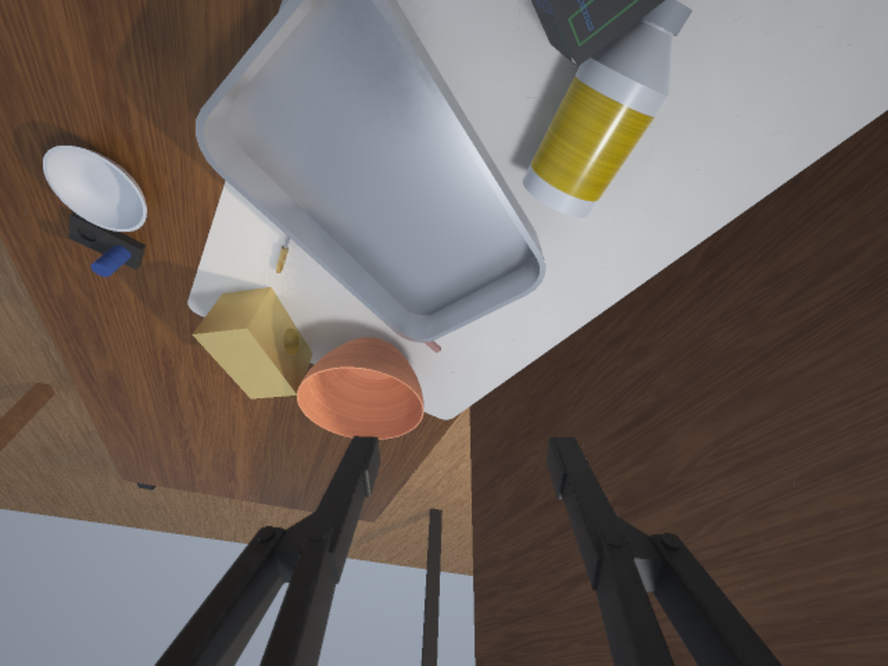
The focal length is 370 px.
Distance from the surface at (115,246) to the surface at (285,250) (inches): 7.2 inches
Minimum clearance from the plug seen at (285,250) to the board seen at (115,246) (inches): 5.6 inches
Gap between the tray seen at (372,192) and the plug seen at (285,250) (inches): 1.2 inches
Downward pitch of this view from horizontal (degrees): 45°
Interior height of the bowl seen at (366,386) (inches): 3.1 inches
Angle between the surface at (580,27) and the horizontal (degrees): 0°
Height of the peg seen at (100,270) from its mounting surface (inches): 1.3 inches
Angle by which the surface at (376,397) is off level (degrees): 59°
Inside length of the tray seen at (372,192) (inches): 11.0 inches
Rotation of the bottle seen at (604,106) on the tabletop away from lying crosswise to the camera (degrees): 71°
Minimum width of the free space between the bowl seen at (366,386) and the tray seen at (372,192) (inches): 1.3 inches
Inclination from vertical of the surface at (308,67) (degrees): 90°
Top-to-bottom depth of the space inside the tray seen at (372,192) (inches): 1.7 inches
